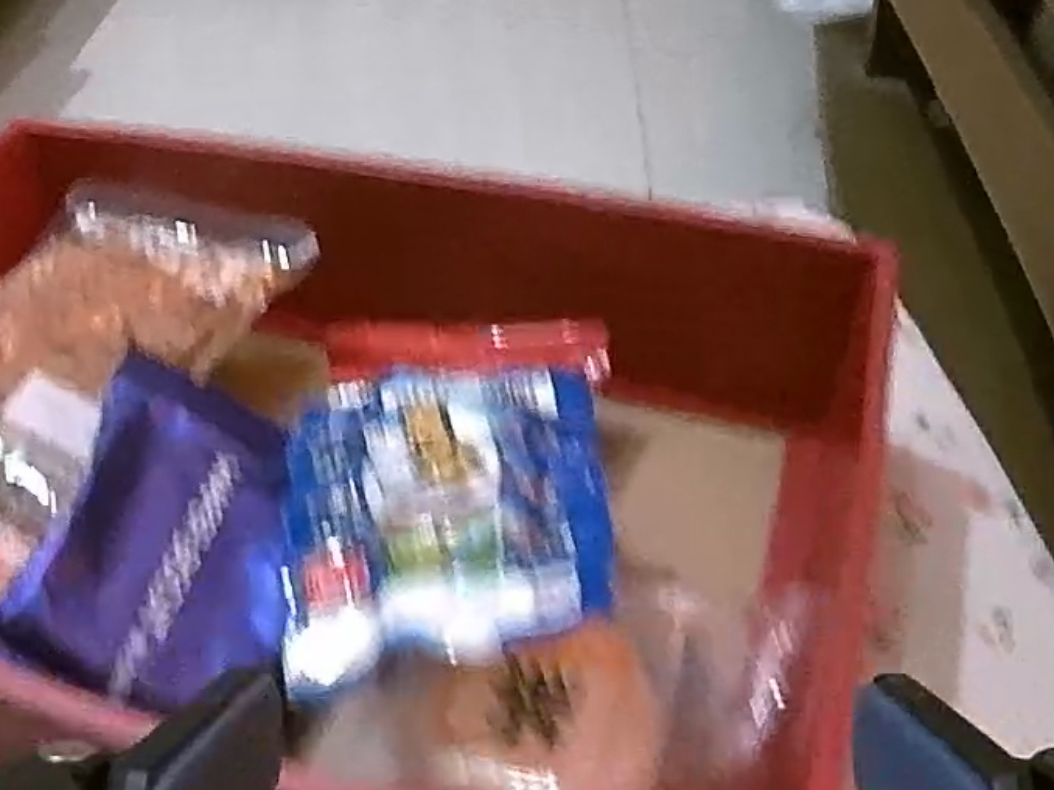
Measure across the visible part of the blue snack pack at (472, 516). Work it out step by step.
True span ≈ 6.8 cm
Opposite edges: (286, 543), (607, 497)
Span in pixels = √((607 - 286)² + (543 - 497)²) = 324 px
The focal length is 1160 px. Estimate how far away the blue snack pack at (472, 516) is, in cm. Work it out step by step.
Distance from the camera = focal length × true span / span in pixels = 1160 × 6.8 / 324 = 24.3 cm
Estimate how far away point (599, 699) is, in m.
0.234
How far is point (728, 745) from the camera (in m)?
0.242
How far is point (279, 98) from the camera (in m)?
1.050
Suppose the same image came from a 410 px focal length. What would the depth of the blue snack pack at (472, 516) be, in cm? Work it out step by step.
Distance from the camera = focal length × true span / span in pixels = 410 × 6.8 / 324 = 8.6 cm
